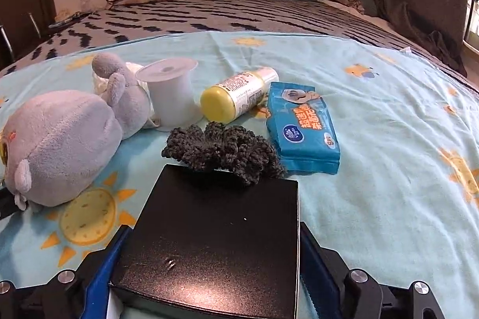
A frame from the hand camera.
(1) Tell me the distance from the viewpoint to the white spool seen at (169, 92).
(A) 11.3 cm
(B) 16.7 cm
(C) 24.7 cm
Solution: (B) 16.7 cm
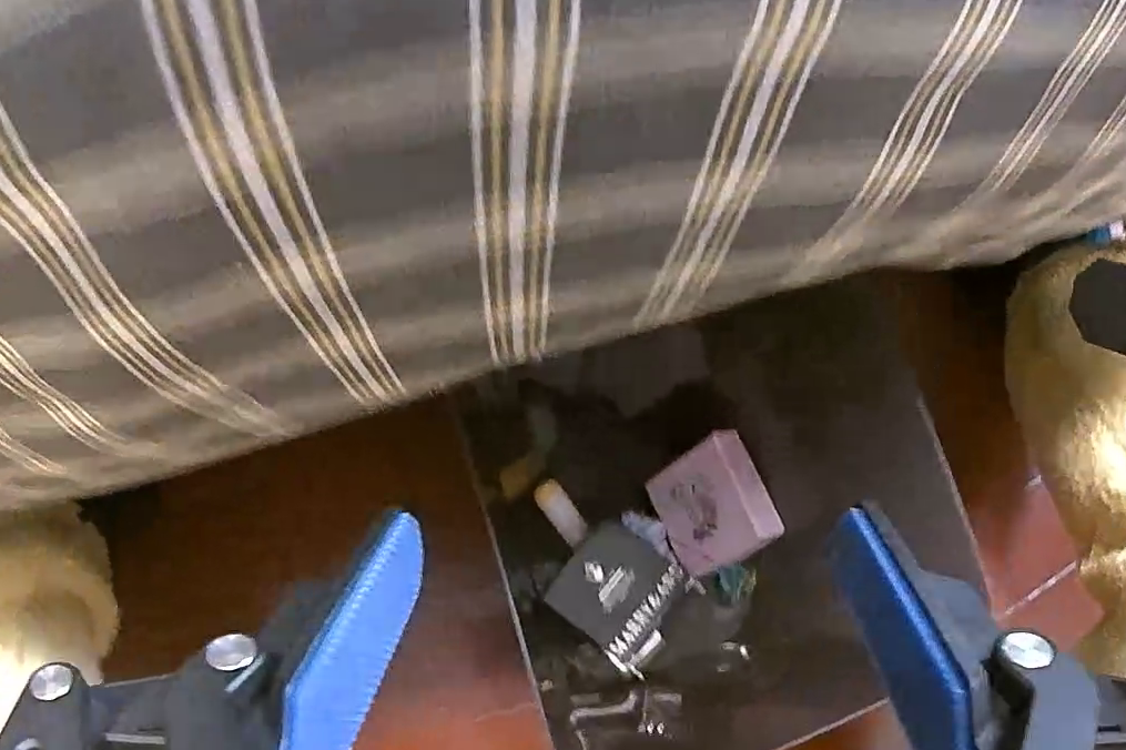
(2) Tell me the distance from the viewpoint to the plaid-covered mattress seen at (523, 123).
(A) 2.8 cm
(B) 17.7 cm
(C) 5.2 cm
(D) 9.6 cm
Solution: (D) 9.6 cm
